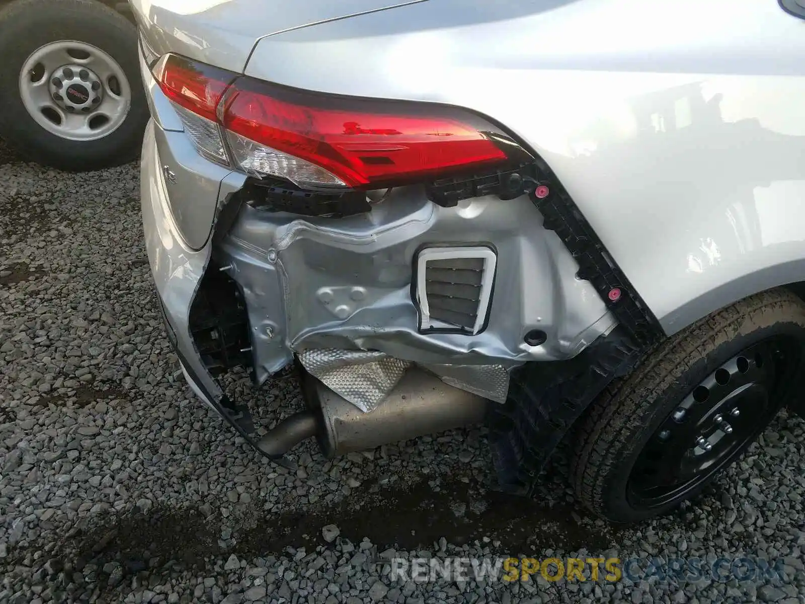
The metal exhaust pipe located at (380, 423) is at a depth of 1.72m.
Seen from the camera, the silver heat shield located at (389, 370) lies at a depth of 1.66m.
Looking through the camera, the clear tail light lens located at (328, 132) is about 1.28m away.
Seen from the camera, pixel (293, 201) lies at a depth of 1.33m.
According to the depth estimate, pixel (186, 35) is 1.41m from the camera.
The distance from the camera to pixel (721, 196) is 1.41m.
